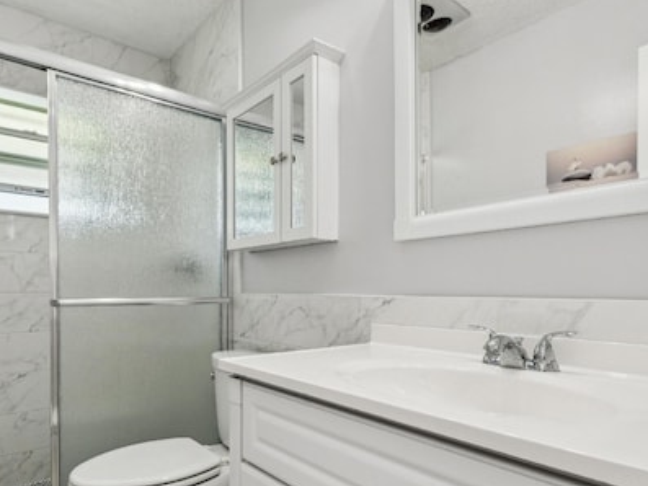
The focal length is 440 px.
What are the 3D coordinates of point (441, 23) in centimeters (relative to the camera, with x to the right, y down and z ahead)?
(32, -62, 134)

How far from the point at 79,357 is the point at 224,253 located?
2.55 ft

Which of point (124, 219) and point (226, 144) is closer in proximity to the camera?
point (124, 219)

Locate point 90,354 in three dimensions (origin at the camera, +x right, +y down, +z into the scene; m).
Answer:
(-0.89, 0.42, 1.58)

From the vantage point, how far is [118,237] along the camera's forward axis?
1.69 meters

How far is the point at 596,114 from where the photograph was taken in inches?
40.8

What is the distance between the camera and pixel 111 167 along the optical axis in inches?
66.7

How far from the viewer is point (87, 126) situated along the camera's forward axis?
164 centimetres

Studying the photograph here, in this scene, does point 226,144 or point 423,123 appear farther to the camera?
point 226,144

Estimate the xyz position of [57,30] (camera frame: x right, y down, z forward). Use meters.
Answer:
(-1.50, -1.19, 2.39)

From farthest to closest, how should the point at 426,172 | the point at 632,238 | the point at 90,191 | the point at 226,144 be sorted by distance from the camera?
1. the point at 226,144
2. the point at 90,191
3. the point at 426,172
4. the point at 632,238

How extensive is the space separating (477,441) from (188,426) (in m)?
1.60

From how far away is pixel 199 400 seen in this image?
74.6 inches

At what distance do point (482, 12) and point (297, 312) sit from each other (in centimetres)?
111

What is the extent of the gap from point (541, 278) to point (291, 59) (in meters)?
1.10

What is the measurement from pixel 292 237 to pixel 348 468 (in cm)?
99

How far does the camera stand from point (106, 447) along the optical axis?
158 cm

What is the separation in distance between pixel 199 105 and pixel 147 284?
85 cm

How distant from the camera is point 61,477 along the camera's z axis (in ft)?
4.78

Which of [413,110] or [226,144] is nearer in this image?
[413,110]

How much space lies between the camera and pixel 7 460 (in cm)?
203

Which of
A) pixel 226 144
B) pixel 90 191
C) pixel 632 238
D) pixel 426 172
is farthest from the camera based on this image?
pixel 226 144

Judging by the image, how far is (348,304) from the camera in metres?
1.49
